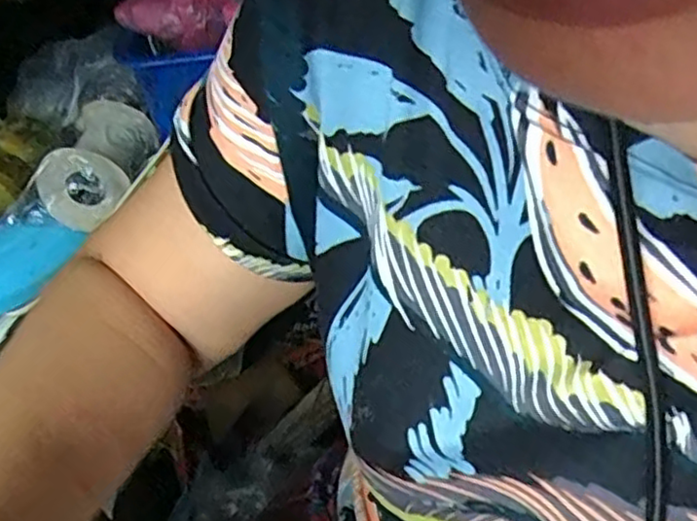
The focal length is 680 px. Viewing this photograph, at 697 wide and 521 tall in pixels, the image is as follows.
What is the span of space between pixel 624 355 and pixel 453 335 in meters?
0.06

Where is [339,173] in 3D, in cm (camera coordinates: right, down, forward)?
(-0.3, -3.1, 24.2)

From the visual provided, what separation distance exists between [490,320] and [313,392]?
77.7cm

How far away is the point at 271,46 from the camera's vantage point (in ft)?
0.80

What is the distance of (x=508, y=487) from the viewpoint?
0.23 m

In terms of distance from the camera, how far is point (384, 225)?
9.12 inches

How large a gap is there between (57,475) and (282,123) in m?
0.15

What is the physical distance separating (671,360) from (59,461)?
20.8cm

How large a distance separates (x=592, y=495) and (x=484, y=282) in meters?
0.07

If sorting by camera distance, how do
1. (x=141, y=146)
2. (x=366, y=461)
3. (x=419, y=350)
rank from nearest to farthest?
1. (x=419, y=350)
2. (x=366, y=461)
3. (x=141, y=146)

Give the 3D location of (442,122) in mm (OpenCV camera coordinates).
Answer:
(30, -44, 217)

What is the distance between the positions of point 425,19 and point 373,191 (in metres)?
0.06

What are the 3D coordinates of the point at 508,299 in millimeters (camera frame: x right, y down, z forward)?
(51, 13, 218)

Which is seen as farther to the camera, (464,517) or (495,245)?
(464,517)

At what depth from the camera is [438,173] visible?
0.22 m

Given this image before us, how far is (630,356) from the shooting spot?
0.19 metres

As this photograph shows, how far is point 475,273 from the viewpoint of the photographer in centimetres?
22.3

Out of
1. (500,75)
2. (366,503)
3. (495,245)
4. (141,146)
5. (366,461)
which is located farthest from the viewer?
(141,146)

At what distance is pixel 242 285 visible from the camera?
342 mm

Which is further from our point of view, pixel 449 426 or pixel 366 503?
pixel 366 503

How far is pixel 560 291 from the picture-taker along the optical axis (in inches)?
7.92

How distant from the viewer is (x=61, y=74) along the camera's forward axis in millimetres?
781

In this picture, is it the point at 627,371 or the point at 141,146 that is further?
the point at 141,146
